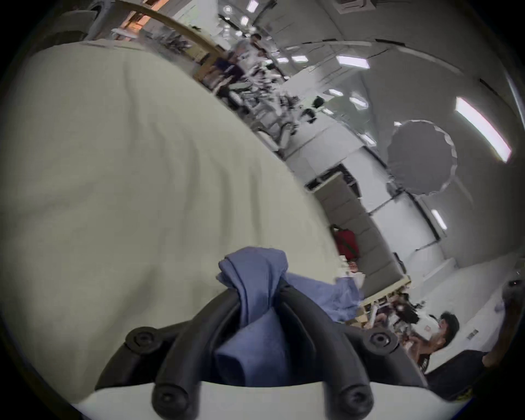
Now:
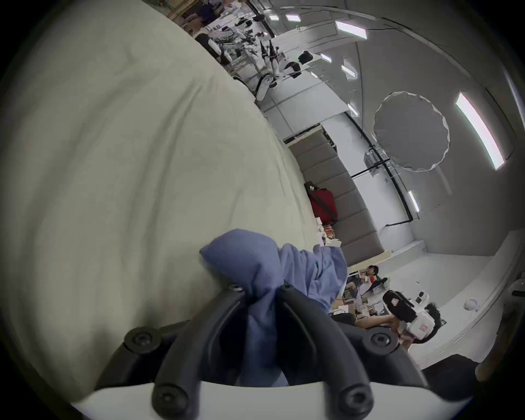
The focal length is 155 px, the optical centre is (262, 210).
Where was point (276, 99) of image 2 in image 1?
[298, 143]
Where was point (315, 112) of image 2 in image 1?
[334, 152]
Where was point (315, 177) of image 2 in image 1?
[339, 218]
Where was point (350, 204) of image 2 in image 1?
[370, 239]
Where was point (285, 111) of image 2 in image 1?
[307, 154]
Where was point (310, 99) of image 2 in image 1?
[328, 140]
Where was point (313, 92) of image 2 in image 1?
[330, 132]
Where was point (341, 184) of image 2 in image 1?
[360, 223]
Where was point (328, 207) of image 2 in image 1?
[351, 246]
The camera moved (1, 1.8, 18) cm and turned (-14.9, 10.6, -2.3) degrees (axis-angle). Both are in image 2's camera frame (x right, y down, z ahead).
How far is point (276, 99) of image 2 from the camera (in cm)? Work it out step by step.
Match in image 1: (298, 143)
Lens distortion: too large to triangulate
Depth ≈ 295.8 cm
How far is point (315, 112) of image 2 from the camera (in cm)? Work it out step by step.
Match in image 1: (334, 152)
Lens distortion: too large to triangulate
Depth ≈ 250.5 cm
